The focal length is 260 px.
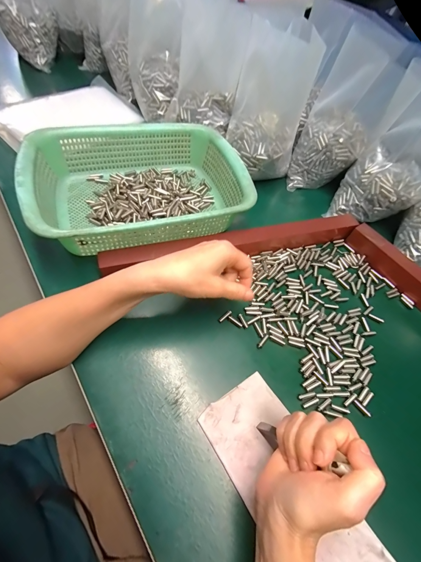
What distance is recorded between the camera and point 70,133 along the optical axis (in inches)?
15.23

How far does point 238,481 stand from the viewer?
0.792ft

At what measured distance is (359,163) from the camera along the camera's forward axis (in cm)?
43.4

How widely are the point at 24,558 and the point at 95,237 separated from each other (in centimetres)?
30.7

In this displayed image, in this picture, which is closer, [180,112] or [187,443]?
[187,443]

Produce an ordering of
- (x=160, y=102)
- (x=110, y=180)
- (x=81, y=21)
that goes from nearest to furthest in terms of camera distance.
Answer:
(x=110, y=180), (x=160, y=102), (x=81, y=21)

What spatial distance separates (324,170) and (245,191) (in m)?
0.198

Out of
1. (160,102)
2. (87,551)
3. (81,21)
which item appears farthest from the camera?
(81,21)

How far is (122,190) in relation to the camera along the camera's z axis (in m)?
0.420

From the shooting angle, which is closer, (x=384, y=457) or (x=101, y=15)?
(x=384, y=457)

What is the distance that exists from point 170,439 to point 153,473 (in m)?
0.031

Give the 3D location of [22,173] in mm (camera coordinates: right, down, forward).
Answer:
(-228, -130, 315)

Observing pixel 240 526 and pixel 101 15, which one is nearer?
pixel 240 526

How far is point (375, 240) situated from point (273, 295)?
7.41 inches

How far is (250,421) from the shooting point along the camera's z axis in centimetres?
27.3

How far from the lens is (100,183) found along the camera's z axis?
0.430m

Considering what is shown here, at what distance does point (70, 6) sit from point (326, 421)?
89.1 centimetres

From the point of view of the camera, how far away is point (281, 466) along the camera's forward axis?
0.215 meters

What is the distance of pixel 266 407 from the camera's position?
0.933 ft

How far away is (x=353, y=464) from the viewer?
17.6 centimetres

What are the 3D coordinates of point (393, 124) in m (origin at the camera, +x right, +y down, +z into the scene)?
(0.277, -0.236, 0.385)

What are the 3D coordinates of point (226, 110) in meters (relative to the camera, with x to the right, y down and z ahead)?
(0.030, -0.309, 0.466)

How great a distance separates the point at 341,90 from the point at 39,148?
46.2cm
